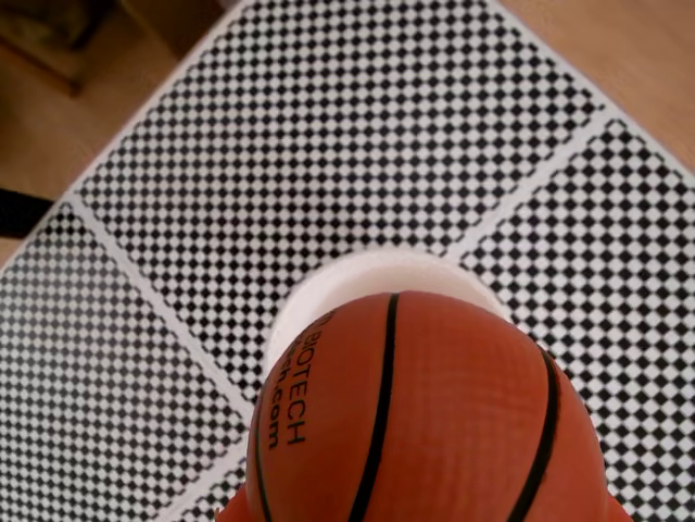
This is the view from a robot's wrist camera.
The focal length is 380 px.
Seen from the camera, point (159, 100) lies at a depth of 24.0 cm.
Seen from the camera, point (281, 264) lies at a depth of 22.7 cm.
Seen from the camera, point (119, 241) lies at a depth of 24.5 cm.
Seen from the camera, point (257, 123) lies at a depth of 23.0 cm.
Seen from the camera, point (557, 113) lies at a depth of 20.2 cm.
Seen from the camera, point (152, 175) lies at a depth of 24.1 cm.
